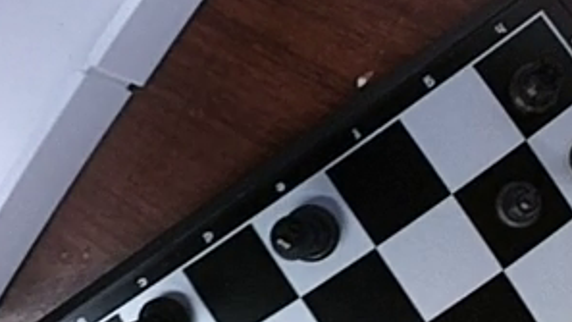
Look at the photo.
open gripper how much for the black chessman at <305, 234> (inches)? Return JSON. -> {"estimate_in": 0.9}
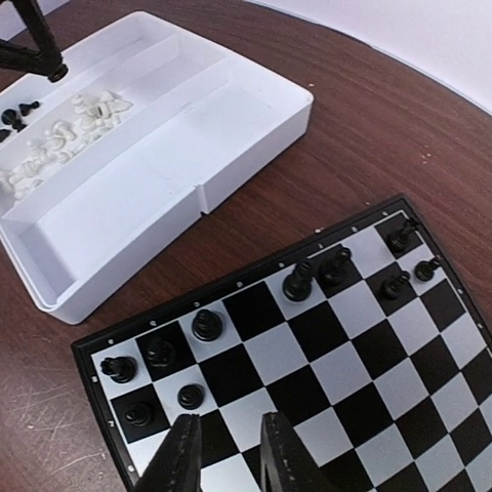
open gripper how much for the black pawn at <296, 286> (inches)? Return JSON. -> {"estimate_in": 0.7}
